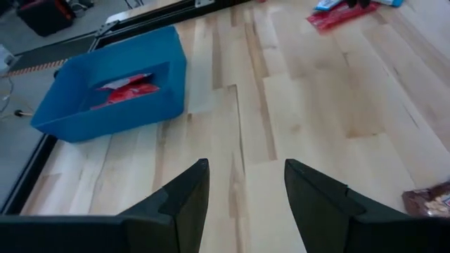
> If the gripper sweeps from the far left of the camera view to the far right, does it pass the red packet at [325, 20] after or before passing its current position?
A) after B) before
A) after
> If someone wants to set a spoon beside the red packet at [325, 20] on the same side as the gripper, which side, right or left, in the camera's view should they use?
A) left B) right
A) left
